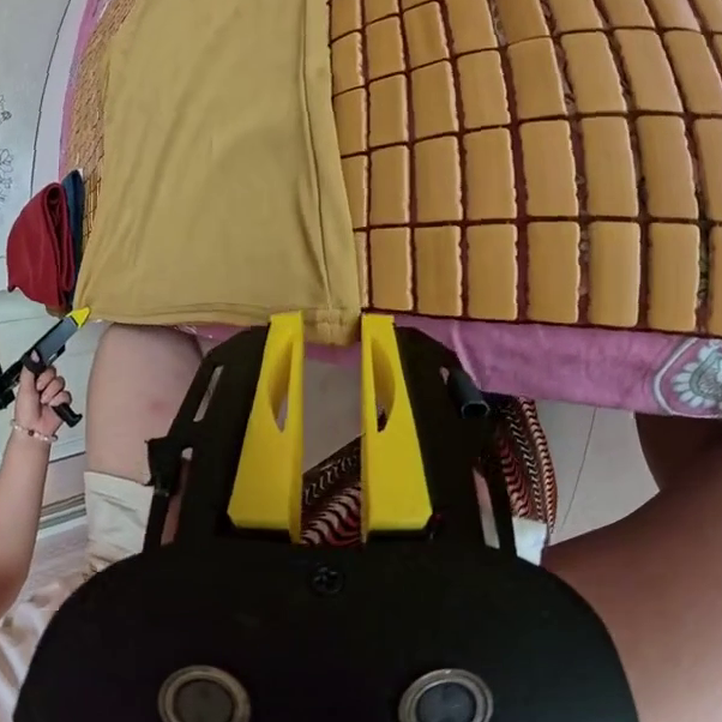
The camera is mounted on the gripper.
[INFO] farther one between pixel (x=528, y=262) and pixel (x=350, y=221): pixel (x=350, y=221)
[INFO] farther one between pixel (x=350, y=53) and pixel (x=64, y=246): pixel (x=64, y=246)
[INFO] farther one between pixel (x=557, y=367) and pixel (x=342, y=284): pixel (x=342, y=284)
